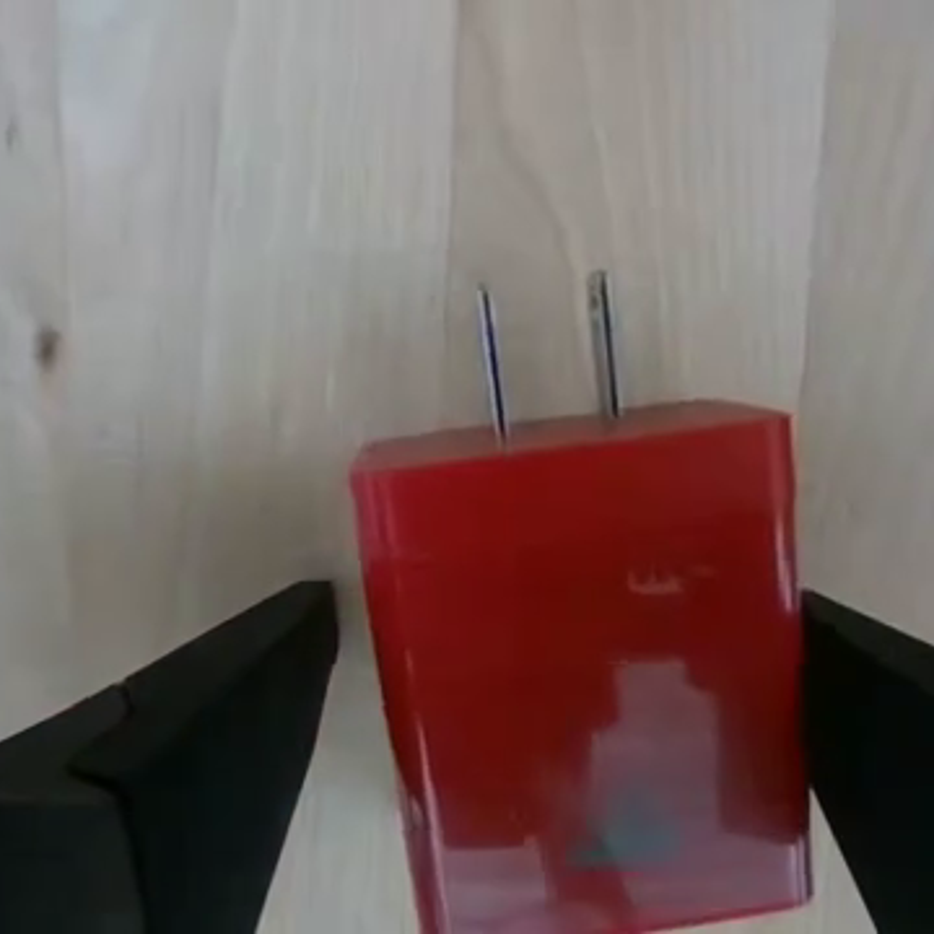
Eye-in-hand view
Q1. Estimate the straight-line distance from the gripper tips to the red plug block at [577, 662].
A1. About 1.0 in

